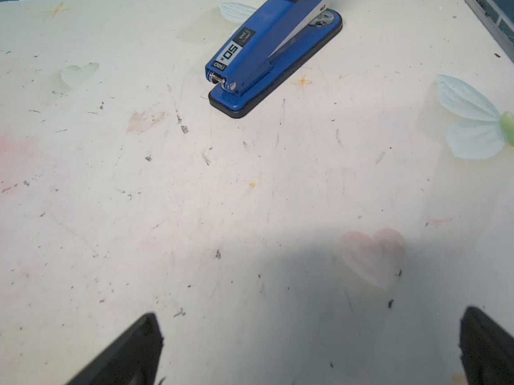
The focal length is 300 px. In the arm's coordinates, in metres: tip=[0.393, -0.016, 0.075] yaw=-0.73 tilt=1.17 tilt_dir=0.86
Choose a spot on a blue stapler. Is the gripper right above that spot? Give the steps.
Blue stapler: pixel (273, 33)
Going straight down, the gripper lands at: (310, 358)
Error right in the picture ≈ -0.027 m
Error up in the picture ≈ 0.196 m
Picture right, in the arm's axes = (cos(yaw), sin(yaw)) = (cos(-0.73), sin(-0.73)) = (0.745, -0.667)
Picture up, in the arm's axes = (-sin(yaw), cos(yaw)) = (0.667, 0.745)
Move = error right · picture right + error up · picture up = -0.027 · (0.745, -0.667) + 0.196 · (0.667, 0.745) = (0.111, 0.164) m
Target = tip + move = (0.393, -0.016) + (0.111, 0.164) = (0.504, 0.148) m
Distance to move = √(0.111² + 0.164²) = 0.198 m
Lined up (within 0.02 m)? 0.198 ≥ 0.02, so no
